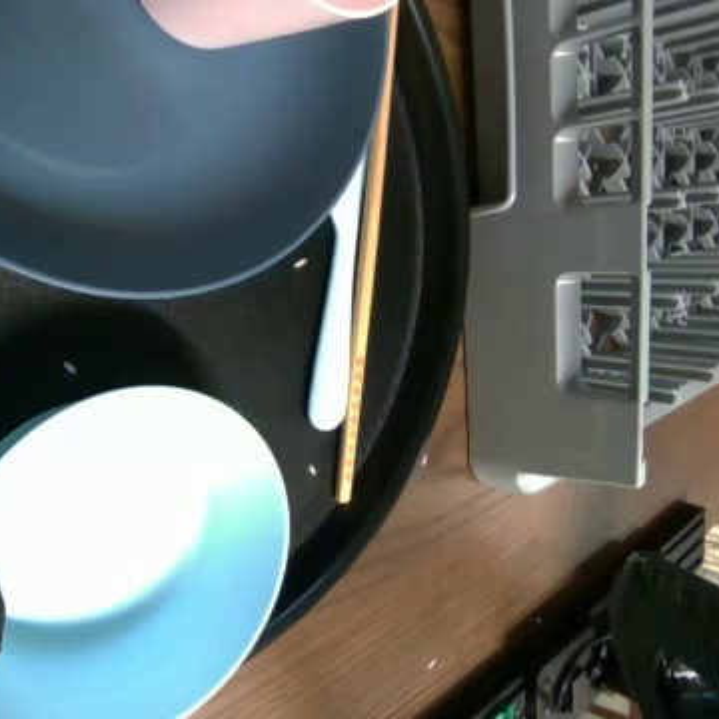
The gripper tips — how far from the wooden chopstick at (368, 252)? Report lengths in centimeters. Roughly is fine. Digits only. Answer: 23
